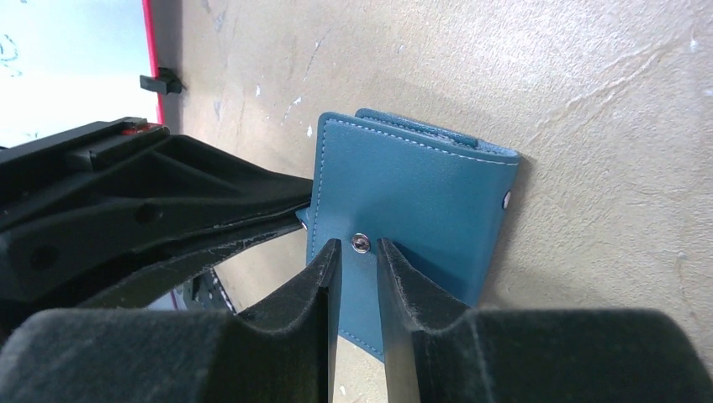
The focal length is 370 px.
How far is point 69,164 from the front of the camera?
141mm

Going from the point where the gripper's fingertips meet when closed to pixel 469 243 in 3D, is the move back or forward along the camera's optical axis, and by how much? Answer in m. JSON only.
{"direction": "back", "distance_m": 0.025}

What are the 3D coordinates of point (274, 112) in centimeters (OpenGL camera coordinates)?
(-6.0, 6.4, -24.6)

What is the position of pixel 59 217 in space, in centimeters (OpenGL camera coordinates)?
(-9.4, -0.3, -11.2)

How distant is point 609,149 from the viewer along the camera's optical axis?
0.10 metres

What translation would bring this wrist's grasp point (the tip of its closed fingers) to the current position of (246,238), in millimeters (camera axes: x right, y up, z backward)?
(-51, 1, -15)

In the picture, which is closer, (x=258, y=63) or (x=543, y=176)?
(x=543, y=176)

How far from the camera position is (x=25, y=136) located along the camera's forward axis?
0.45 metres

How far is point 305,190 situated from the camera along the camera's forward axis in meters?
0.18

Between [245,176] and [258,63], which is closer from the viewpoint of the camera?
[245,176]

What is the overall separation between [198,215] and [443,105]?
0.11 metres

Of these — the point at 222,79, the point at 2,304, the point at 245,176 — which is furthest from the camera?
the point at 222,79

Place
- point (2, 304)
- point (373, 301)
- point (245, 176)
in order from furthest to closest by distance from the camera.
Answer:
1. point (245, 176)
2. point (373, 301)
3. point (2, 304)

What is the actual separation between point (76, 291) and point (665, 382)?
15.4cm

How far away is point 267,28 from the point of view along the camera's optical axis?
236 mm

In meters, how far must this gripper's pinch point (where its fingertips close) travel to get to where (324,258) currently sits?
0.03

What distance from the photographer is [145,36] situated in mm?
361

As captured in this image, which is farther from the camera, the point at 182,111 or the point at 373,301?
the point at 182,111

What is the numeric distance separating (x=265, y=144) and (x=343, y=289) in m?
0.14

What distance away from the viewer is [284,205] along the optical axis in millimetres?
172

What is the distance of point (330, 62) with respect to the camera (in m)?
0.19

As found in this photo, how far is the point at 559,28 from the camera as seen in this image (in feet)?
0.35

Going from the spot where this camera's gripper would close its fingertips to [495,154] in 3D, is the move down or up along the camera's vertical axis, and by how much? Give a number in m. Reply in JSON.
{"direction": "up", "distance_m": 0.032}

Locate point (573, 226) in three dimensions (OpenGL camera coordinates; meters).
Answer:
(0.066, -0.006, -0.113)

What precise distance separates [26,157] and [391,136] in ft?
0.42

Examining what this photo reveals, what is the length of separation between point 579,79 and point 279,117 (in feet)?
0.60

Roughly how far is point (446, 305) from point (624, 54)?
8.3 cm
